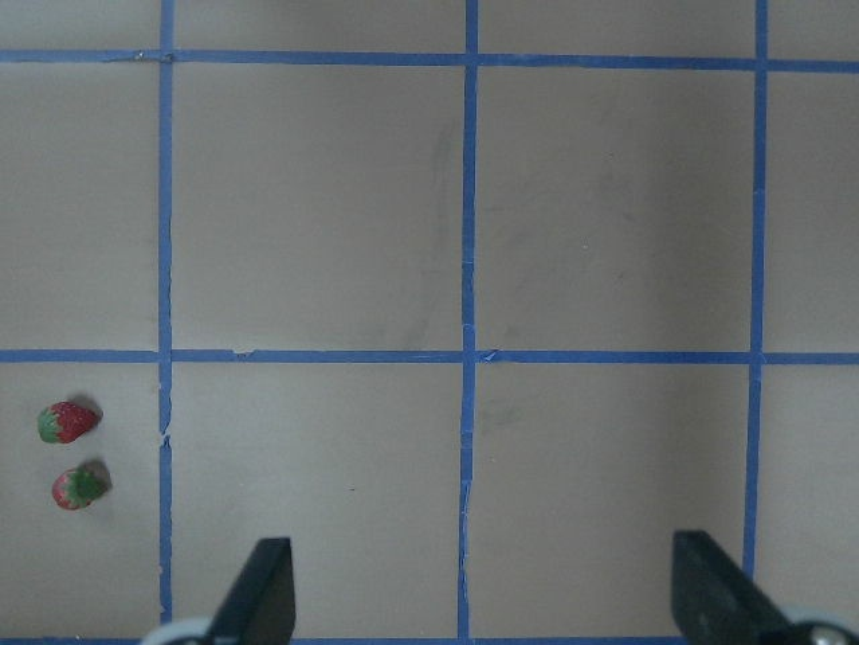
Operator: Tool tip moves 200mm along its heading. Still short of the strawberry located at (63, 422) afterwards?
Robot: yes
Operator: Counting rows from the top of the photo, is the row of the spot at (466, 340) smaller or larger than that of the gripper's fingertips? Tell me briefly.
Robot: The row number is smaller for the spot at (466, 340).
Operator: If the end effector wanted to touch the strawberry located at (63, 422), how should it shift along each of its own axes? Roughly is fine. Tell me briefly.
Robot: It's 12in to the left, 2in down and 12in forward.
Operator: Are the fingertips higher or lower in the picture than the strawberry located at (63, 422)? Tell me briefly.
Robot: The fingertips are lower in the picture.
